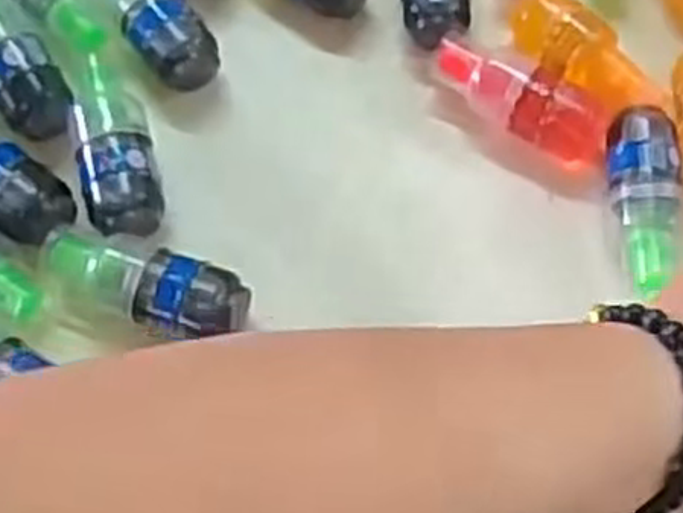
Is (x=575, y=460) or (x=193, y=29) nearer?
(x=575, y=460)

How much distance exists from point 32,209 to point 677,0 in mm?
288

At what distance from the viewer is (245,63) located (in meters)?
0.486

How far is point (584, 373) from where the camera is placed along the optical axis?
11.41 inches

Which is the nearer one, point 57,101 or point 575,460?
point 575,460

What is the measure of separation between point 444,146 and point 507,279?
69mm

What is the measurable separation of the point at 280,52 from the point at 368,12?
44 mm

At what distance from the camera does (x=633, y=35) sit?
18.95 inches

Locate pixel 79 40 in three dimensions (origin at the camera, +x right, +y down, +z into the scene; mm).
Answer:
(-110, -92, 472)

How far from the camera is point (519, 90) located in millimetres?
438

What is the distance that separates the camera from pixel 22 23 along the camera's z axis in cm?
46.8

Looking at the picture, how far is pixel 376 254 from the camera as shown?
440mm

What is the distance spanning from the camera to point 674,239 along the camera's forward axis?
425 mm

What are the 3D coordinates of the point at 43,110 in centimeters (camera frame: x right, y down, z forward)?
(-12.1, -6.0, 45.9)

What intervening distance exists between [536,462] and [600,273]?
0.171 m

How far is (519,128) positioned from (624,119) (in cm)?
4.4

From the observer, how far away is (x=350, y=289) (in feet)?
1.417

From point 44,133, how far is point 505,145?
19.2 centimetres

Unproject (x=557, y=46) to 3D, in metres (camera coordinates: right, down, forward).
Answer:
(0.092, -0.089, 0.453)

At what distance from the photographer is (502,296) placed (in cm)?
42.9
